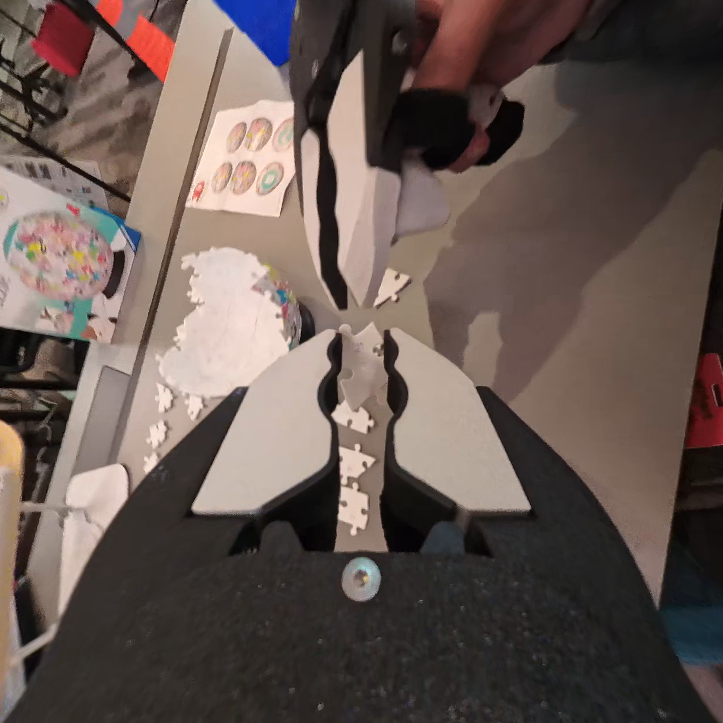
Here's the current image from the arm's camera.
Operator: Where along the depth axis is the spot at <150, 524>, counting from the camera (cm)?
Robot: 6.1 cm
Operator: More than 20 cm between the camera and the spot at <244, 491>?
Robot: no
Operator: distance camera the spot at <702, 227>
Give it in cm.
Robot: 18.7 cm
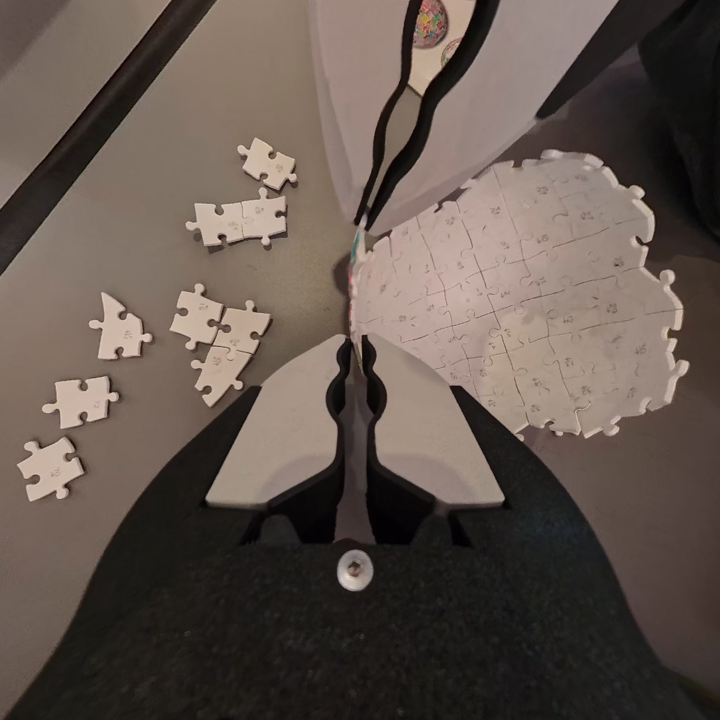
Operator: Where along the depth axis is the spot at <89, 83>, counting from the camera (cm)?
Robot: 19.8 cm
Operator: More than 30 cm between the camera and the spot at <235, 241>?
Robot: no
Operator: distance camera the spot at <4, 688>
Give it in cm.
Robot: 16.9 cm
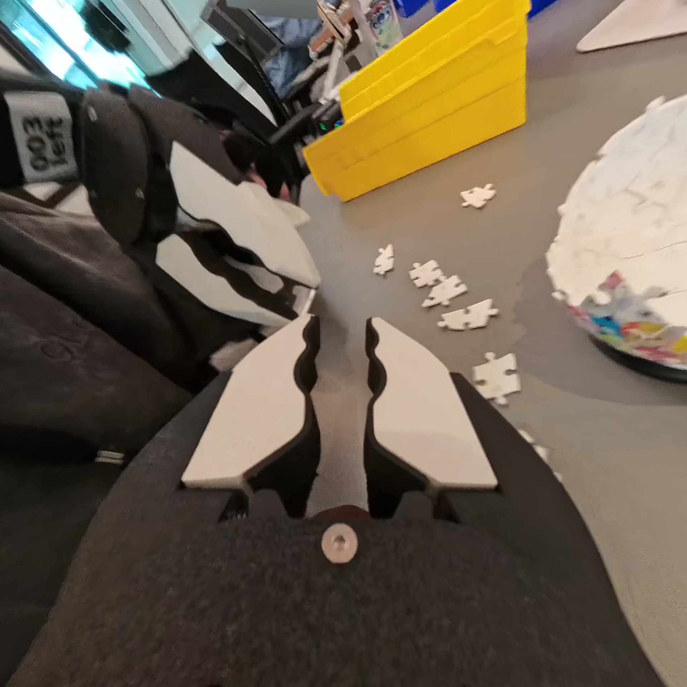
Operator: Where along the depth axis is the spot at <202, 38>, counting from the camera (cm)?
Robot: 370.5 cm
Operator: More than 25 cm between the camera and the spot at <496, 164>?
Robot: yes
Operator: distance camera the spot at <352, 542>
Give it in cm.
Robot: 5.0 cm
